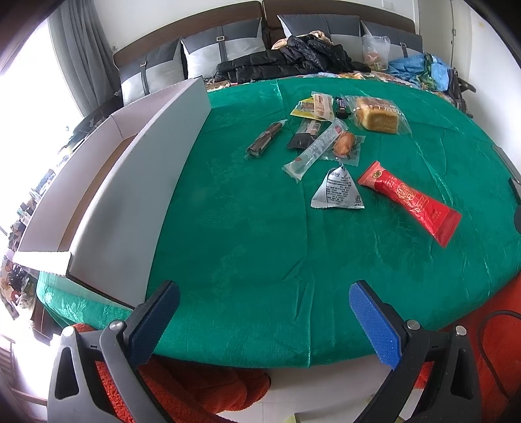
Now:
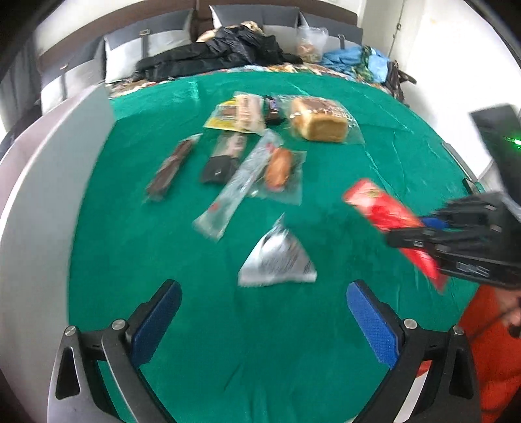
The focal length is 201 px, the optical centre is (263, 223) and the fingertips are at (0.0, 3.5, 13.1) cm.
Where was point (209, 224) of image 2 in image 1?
[293, 169]
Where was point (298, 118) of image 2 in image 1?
[359, 112]
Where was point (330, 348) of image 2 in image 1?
[371, 264]
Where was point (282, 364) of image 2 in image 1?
[332, 267]
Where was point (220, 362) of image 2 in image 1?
[285, 257]
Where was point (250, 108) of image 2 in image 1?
[324, 103]
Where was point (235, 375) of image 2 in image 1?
[294, 269]
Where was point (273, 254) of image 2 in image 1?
[333, 183]
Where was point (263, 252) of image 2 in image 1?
[327, 182]
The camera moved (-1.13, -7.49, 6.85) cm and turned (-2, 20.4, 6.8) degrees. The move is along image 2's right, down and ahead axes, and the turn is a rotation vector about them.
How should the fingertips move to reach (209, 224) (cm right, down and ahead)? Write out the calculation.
Match in image 1: (293, 169)
Lens distortion: small
With the camera's turn undone = (293, 169) rotated by (2, -20.4, -6.8) degrees = (213, 161)
Shift in y = 161 - 224 = -63 px
Pixels from centre = 161 - 223 = -62 px
Depth = (focal length * move down - pixels from centre * move ahead) / shift = (201 * (-7.49) - (-62) * 6.85) / (-63) = (-1505.49 - (-424.7)) / (-63) = -1080.79 / (-63) = 17.2 cm
Right of the camera = (x - centre x) * depth / focal length = (209 - 263) * 17.2 / 201 = -4.6 cm
Down from the camera = (y - centre y) * depth / focal length = (224 - 223) * 17.2 / 201 = 0.1 cm
Offset = (right, down, depth) - fingertips = (-4.6, 0.1, 17.2) - (0.0, 3.5, 13.1) = (-4.6, -3.4, 4.1) cm
Would closing now pinch that exact spot? no
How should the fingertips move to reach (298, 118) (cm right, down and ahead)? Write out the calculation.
Match in image 1: (359, 112)
Lens distortion: too large to triangulate
Depth: about 25.1 cm
Right of the camera: about 5.0 cm
Down from the camera: about -14.7 cm
Offset = (right, down, depth) - fingertips = (5.0, -14.7, 25.1) - (0.0, 3.5, 13.1) = (5.0, -18.2, 12.0) cm
Would closing now pinch that exact spot? no
